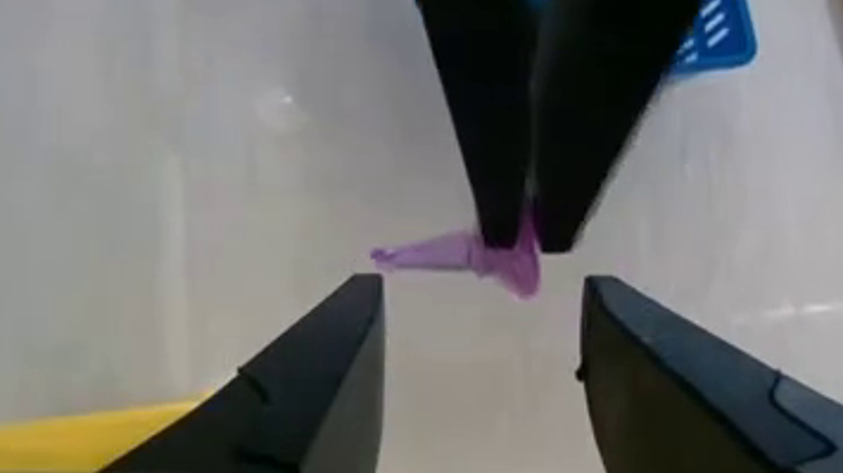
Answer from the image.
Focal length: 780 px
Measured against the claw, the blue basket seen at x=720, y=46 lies right.
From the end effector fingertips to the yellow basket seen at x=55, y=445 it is 22.6cm.
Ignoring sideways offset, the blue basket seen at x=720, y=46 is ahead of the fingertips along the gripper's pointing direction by 23.1cm.
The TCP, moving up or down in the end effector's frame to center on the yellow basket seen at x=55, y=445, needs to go 12.3cm down.
